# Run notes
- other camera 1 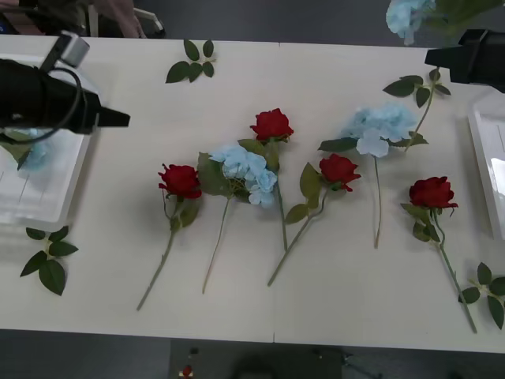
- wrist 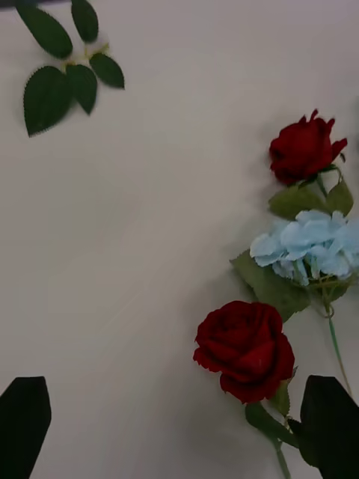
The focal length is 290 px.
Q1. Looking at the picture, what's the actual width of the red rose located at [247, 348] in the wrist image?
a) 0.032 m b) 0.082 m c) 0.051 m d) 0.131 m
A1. b

